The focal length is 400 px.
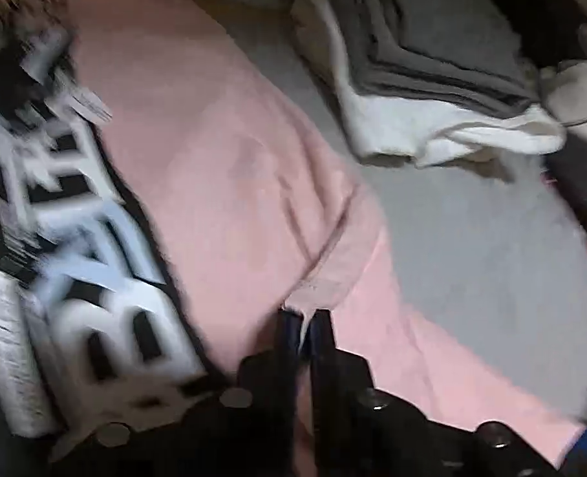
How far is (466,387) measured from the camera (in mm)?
171

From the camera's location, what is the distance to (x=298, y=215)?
0.627ft

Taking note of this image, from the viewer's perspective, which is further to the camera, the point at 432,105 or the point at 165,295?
the point at 432,105

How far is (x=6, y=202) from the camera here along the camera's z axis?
134 millimetres

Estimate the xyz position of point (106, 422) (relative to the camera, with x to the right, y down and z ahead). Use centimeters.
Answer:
(-5.9, 5.8, 10.6)

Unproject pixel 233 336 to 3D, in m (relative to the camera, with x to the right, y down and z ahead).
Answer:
(-0.023, 0.037, 0.145)

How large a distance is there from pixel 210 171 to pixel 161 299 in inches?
2.94

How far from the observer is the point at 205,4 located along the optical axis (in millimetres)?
325

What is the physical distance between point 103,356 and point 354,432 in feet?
0.28

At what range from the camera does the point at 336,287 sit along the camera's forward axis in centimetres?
16.8

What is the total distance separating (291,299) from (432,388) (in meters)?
0.08

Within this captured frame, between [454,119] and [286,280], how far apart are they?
0.19m

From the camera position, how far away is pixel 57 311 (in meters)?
0.12

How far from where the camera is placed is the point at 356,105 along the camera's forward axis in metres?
0.26

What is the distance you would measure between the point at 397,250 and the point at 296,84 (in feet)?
0.49

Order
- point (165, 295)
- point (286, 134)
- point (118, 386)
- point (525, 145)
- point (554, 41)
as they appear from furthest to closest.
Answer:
point (554, 41) > point (525, 145) > point (286, 134) > point (165, 295) > point (118, 386)

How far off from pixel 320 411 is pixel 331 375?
1.1cm

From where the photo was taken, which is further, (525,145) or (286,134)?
(525,145)

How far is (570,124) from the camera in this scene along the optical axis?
0.42 meters

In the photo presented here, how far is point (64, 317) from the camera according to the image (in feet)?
0.39

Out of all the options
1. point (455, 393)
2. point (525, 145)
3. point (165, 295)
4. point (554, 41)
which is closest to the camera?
point (165, 295)

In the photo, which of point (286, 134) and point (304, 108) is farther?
point (304, 108)

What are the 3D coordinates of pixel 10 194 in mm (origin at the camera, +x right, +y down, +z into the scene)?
(-119, -17, 136)
